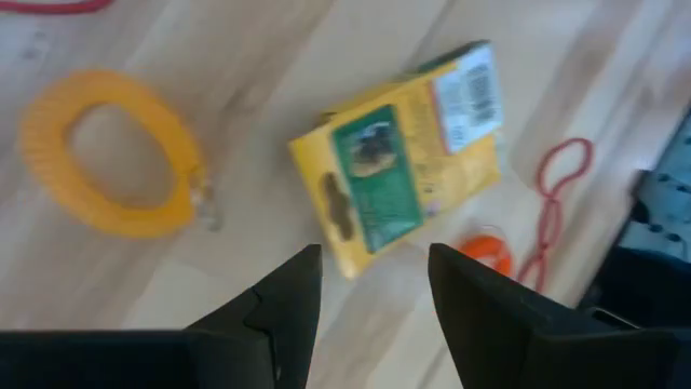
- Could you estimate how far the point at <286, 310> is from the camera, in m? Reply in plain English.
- The z-distance from the camera to the point at <286, 310> is 0.065 m.
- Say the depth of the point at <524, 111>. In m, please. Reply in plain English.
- Relative to the camera, the point at <524, 111> sits at a depth of 0.209 m.
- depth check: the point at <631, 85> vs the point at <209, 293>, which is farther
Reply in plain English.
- Between the point at <631, 85> and the point at <209, 293>, the greater distance from the camera belongs to the point at <631, 85>.
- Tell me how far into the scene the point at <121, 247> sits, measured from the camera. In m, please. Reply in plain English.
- The camera is separated from the point at <121, 247> by 0.121 m.
